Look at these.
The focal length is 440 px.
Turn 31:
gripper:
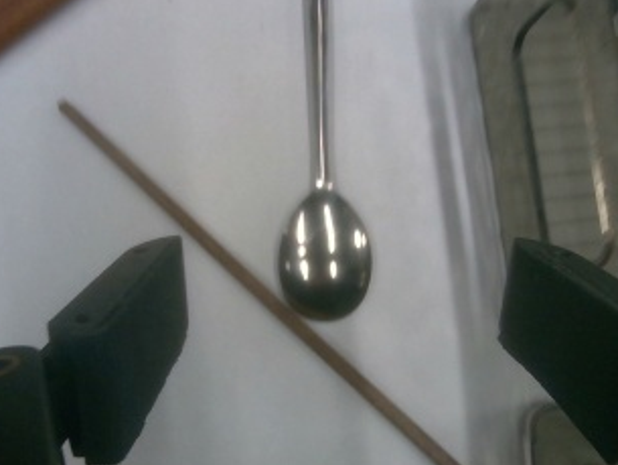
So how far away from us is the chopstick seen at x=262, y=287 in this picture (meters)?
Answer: 0.178 m
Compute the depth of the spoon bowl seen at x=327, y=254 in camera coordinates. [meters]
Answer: 0.179 m
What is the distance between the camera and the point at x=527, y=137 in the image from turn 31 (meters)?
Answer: 0.161 m
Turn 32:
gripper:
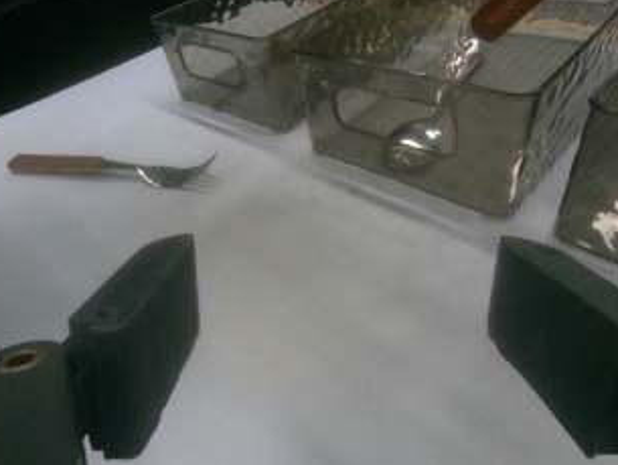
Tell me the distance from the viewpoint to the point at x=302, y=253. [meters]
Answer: 0.256 m
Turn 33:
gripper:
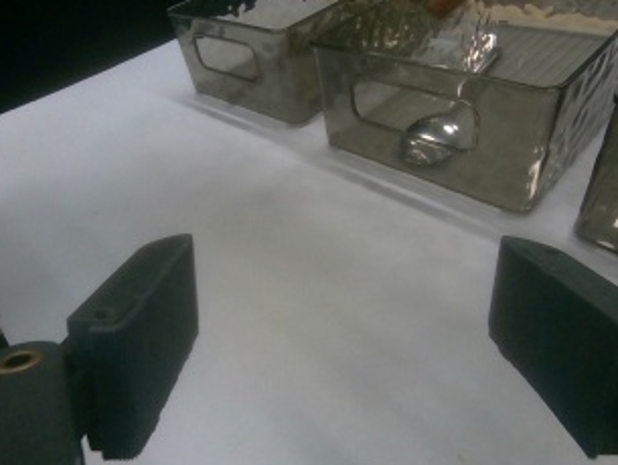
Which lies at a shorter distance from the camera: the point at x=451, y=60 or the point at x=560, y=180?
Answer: The point at x=560, y=180
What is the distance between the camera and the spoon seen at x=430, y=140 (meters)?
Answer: 0.258 m
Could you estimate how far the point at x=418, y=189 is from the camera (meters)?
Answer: 0.276 m
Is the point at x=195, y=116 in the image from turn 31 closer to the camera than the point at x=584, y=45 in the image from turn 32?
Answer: Yes
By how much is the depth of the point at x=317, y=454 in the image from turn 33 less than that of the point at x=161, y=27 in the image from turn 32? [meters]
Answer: 0.209 m
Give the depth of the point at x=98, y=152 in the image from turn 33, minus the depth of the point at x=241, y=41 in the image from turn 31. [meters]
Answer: 0.188 m
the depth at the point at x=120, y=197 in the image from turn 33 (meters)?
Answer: 0.320 m
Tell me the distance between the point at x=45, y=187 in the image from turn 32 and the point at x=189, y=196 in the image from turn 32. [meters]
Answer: 0.133 m
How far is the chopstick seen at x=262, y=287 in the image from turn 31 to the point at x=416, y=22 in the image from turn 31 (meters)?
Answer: 0.132 m
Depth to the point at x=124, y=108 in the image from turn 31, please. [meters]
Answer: 0.178 m
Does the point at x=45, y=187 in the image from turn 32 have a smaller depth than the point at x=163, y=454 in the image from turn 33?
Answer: No
